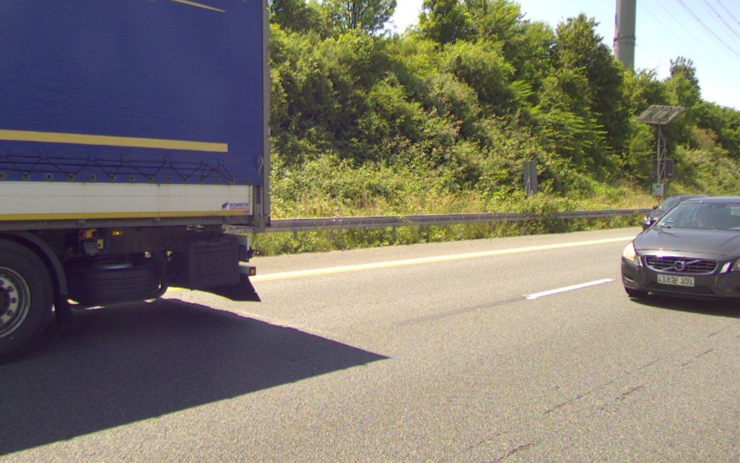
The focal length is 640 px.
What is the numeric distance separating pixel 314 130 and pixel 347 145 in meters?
2.04

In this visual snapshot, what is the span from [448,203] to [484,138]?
34.1 feet

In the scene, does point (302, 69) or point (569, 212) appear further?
point (569, 212)

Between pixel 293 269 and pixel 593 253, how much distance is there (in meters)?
8.07

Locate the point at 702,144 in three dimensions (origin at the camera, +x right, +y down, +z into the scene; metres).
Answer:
(31.41, -8.16, 66.17)

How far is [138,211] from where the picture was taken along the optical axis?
5.88 meters

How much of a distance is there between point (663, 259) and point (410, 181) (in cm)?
1523

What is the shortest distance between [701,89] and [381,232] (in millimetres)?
63064

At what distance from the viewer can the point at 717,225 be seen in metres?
11.0

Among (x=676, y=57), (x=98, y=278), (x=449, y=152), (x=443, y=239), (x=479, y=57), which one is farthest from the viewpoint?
(x=676, y=57)

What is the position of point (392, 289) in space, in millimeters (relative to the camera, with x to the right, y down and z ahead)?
(312, 840, 9933)

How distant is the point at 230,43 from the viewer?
6.67 meters

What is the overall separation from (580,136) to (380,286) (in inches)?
1357

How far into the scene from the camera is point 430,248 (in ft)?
54.9

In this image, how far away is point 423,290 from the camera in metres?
9.87

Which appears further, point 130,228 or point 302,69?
point 302,69

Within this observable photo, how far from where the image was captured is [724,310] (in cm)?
893

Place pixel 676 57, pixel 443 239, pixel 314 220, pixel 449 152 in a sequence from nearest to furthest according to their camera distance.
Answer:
1. pixel 314 220
2. pixel 443 239
3. pixel 449 152
4. pixel 676 57

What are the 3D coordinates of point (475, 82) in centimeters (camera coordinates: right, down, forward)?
(568, -785, 3582)

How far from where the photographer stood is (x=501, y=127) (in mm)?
33460

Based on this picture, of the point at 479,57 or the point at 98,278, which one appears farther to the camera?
the point at 479,57

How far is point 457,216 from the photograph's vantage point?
21541 mm

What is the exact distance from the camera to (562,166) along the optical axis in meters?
36.2
